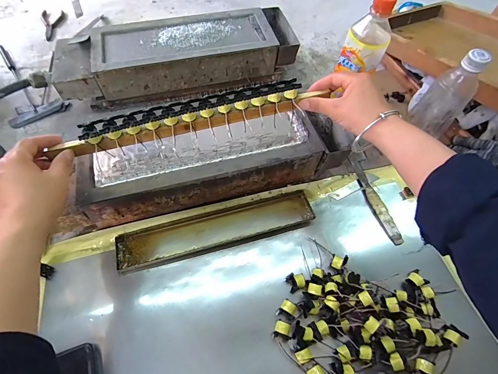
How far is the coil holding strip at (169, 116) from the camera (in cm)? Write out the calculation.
Edges: (45, 151), (330, 94)
True size across the line of sight ≈ 37.1 cm
Size in the image = sqrt((330 - 45)^2 + (151 - 94)^2) = 291 px
Focal length ≈ 280 px
Distance from the camera = focal length * true size / size in the image = 280 * 37.1 / 291 = 35.7 cm
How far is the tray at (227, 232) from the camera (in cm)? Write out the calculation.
Edges: (115, 256), (311, 206)
True size across the line of sight ≈ 31.3 cm
Size in the image = sqrt((311 - 115)^2 + (256 - 206)^2) = 202 px
Distance from the camera = focal length * true size / size in the image = 280 * 31.3 / 202 = 43.4 cm
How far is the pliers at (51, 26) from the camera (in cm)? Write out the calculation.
Edges: (46, 10), (46, 40)
True size across the line of sight ≈ 7.4 cm
Size in the image = 40 - 10 = 30 px
Distance from the camera = focal length * true size / size in the image = 280 * 7.4 / 30 = 69.1 cm
